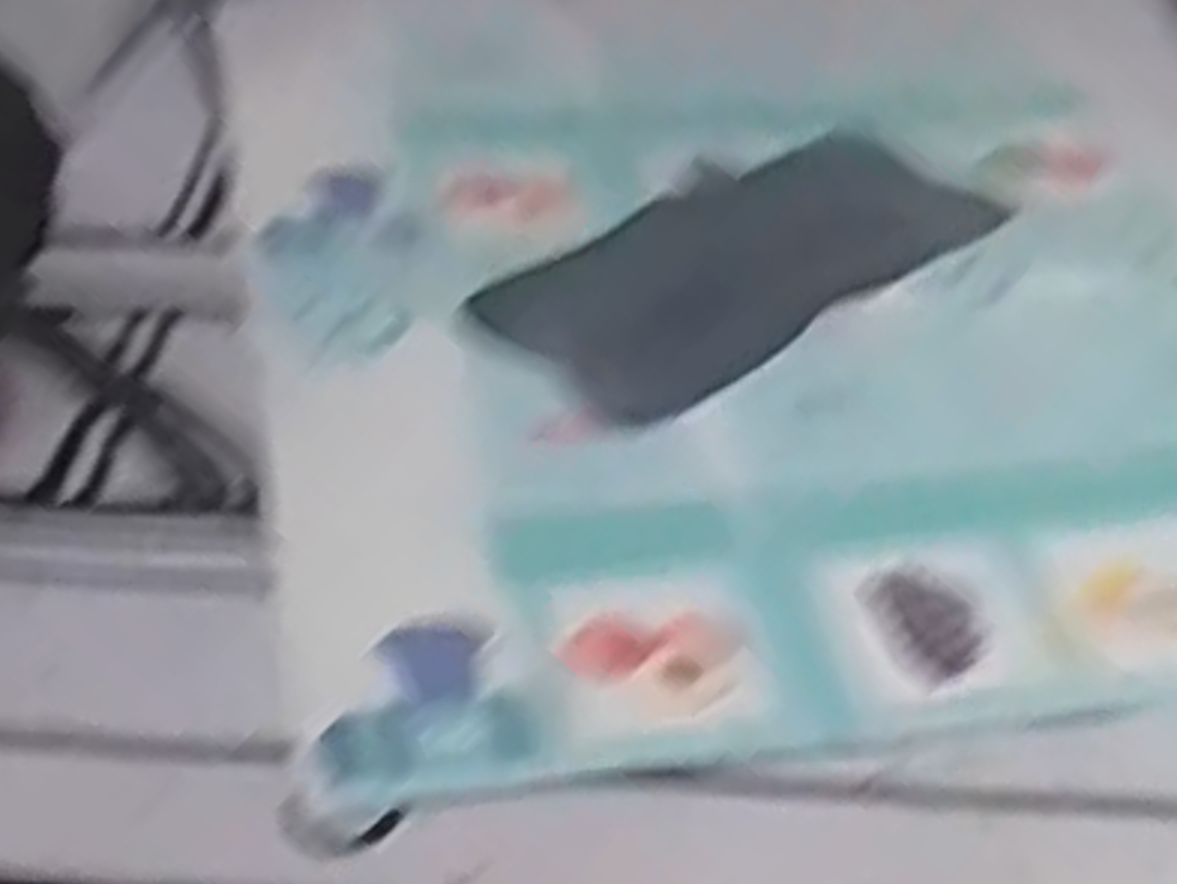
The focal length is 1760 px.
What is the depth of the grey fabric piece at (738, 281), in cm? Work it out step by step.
Endpoints: (586, 412), (988, 196)
Real span: about 17.7 cm
Span in pixels = sqrt((988 - 586)^2 + (412 - 196)^2) = 456 px
Depth = focal length * real span / span in pixels = 1760 * 17.7 / 456 = 68.3 cm
